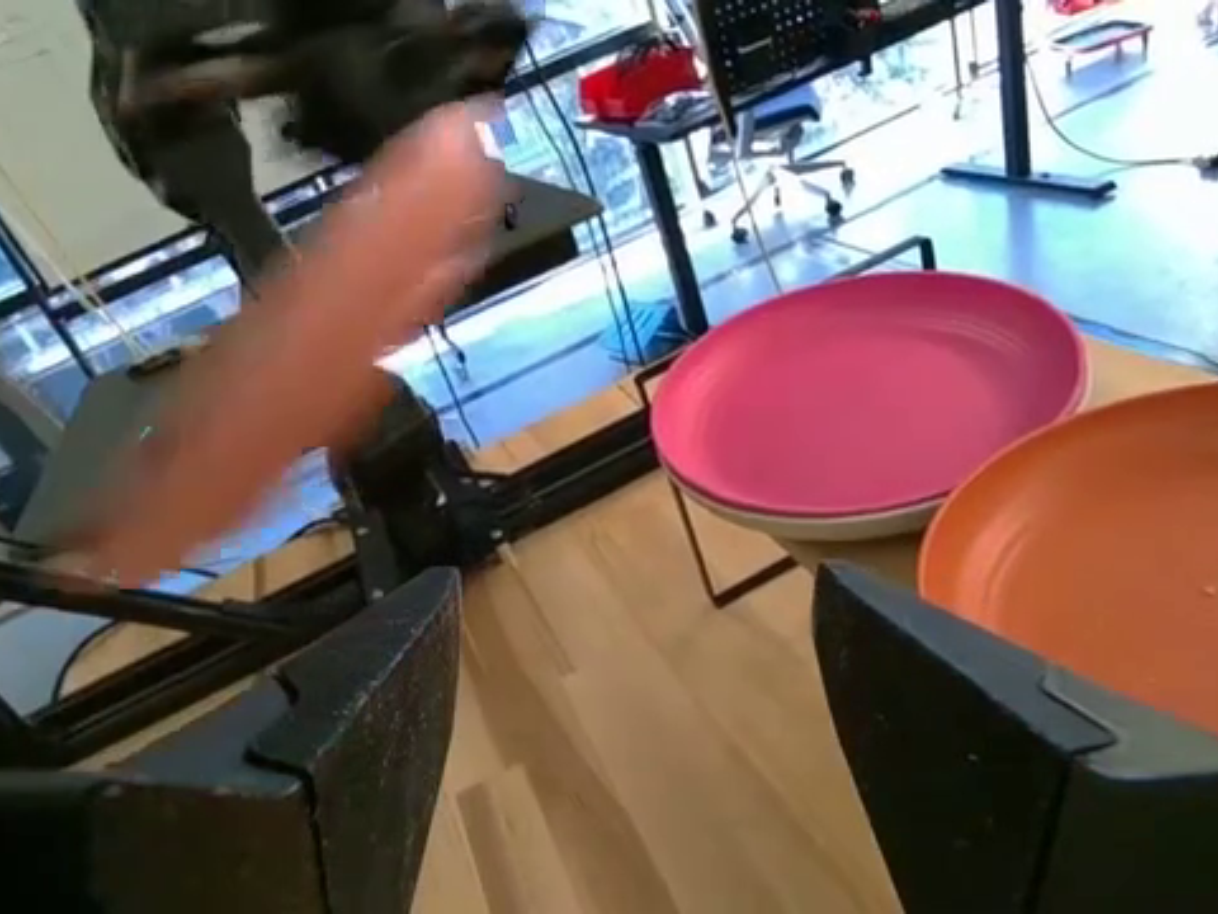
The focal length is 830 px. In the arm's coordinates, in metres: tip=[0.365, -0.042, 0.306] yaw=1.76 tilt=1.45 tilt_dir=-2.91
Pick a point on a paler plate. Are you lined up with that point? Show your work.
Paler plate: at (800, 529)
Spot straight below the gripper: below the picture
Gap right in the picture ≈ 0.044 m
Gap up in the picture ≈ 0.196 m
Picture right, in the arm's axes = (cos(yaw), sin(yaw)) = (cos(1.76), sin(1.76)) = (-0.188, 0.982)
Picture up, in the arm's axes = (-sin(yaw), cos(yaw)) = (-0.982, -0.188)
Move = gap right * picture right + gap up * picture up = 0.044 * (-0.188, 0.982) + 0.196 * (-0.982, -0.188) = (-0.201, 0.006) m
Goal = tip + move = (0.365, -0.042) + (-0.201, 0.006) = (0.164, -0.036) m
Distance to move = sqrt((-0.201)^2 + 0.006^2) = 0.201 m
Lined up (within 0.02 m)? 0.201 >= 0.02, so no
